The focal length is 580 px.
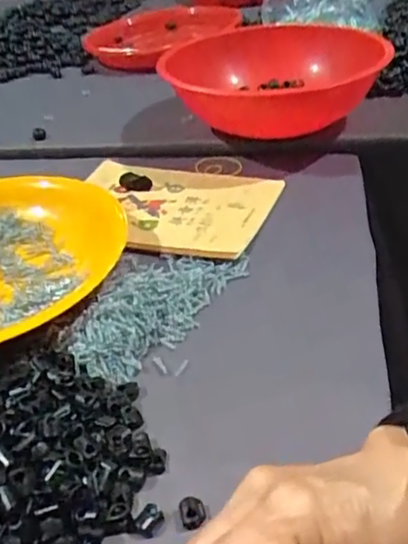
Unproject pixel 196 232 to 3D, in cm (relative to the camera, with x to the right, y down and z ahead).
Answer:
(-0.7, -3.6, 53.6)

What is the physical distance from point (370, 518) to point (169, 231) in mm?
348

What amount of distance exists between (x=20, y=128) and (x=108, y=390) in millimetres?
805

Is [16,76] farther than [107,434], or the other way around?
[16,76]

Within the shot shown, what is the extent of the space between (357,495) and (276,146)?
45.0 cm

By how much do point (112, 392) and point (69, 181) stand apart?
25.4 cm

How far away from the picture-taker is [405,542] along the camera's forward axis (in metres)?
0.240

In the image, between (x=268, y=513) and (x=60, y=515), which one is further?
(x=60, y=515)

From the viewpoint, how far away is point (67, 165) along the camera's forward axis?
0.702 m

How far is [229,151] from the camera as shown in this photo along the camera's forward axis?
2.080ft

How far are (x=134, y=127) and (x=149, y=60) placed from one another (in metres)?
0.162

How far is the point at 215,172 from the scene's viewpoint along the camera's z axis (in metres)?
0.637

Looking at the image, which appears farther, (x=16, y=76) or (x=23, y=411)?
(x=16, y=76)

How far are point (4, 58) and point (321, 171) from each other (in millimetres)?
600

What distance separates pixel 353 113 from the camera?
2.079ft

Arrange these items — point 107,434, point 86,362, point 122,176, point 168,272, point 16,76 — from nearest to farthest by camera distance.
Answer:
point 107,434, point 86,362, point 168,272, point 122,176, point 16,76

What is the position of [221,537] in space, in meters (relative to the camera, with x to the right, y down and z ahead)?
(0.007, 0.107, 0.235)

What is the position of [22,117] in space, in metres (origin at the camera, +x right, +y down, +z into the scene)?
(-0.314, -0.269, 1.019)

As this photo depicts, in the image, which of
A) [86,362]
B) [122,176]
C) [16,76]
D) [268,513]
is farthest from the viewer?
[16,76]

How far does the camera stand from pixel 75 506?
0.310 m

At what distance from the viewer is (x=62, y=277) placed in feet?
1.608

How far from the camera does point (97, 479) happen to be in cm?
32.2
